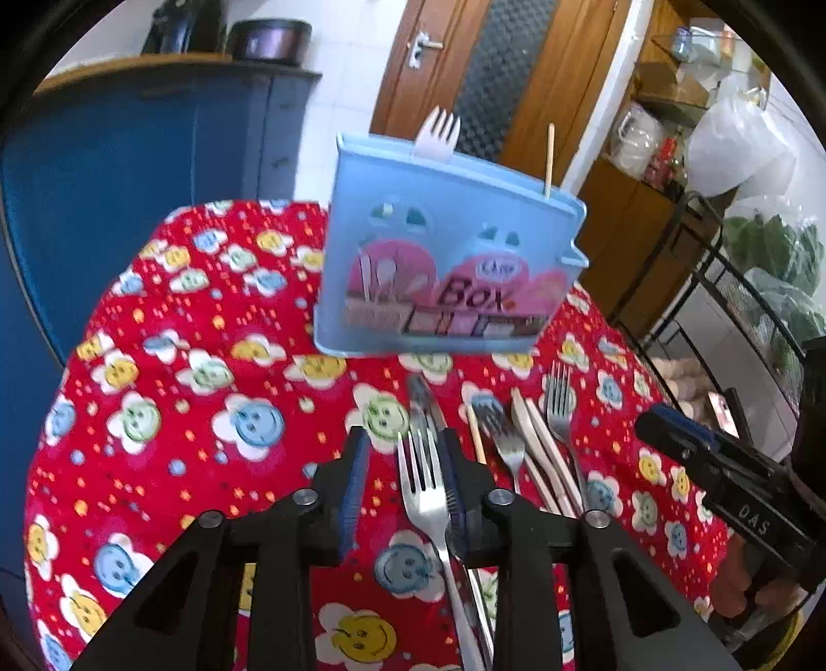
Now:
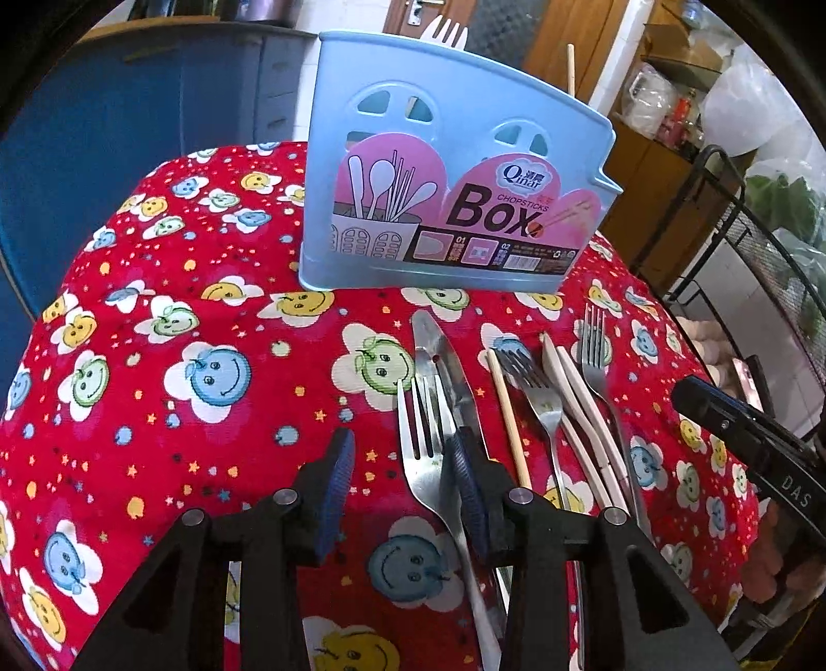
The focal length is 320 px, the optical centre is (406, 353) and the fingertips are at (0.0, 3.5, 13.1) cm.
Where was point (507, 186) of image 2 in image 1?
[484, 277]
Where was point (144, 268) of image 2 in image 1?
[176, 320]
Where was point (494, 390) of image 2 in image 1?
[471, 438]
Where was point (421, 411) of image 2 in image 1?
[416, 453]
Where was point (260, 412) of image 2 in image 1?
[292, 452]
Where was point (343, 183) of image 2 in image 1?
[355, 275]
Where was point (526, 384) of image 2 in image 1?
[496, 433]
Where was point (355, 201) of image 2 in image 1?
[365, 289]
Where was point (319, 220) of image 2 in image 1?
[335, 301]
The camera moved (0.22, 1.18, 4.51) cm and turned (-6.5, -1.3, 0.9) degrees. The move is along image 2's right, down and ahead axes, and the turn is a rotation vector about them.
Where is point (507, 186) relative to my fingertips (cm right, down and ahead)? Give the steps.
In image 1: (484, 277)
Lens distortion: too large to triangulate
Depth ≈ 13.5 cm
Right of the camera ≈ 4.9 cm
Down from the camera ≈ -8.2 cm
Offset = (right, down, depth) − fingertips = (4.9, -8.2, 13.5) − (0.0, 3.5, 13.1) = (4.9, -11.7, 0.4) cm
Between the fingers? no
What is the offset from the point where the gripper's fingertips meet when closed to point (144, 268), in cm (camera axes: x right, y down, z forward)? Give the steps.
In image 1: (176, 320)
Lens distortion: too large to triangulate
Depth ≈ 15.6 cm
Right of the camera ≈ -17.7 cm
Down from the camera ≈ -5.8 cm
Offset = (right, down, depth) − fingertips = (-17.7, -5.8, 15.6) − (0.0, 3.5, 13.1) = (-17.7, -9.3, 2.5) cm
Between the fingers? no
